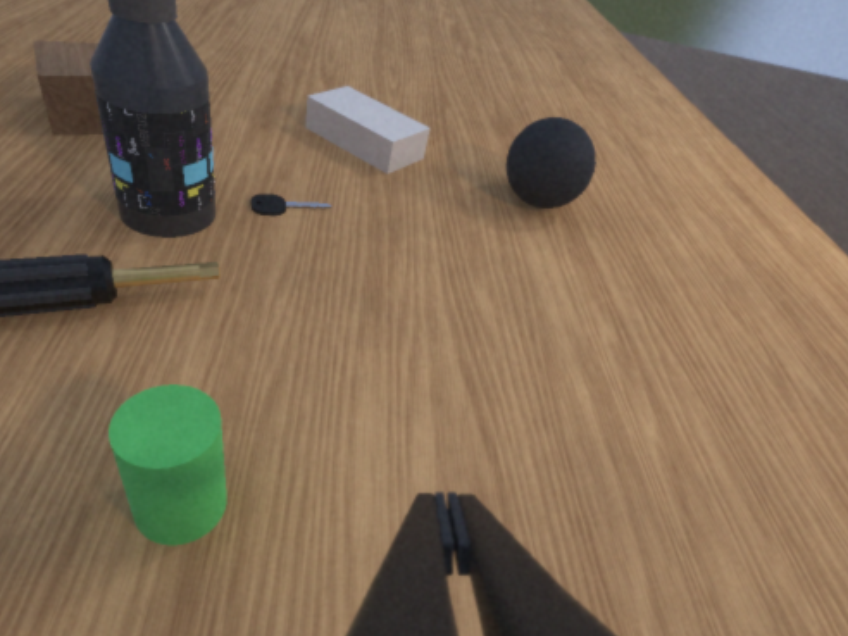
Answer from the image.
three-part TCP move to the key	96 mm left, 125 mm up and 234 mm forward
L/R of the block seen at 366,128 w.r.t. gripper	left
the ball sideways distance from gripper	91 mm right
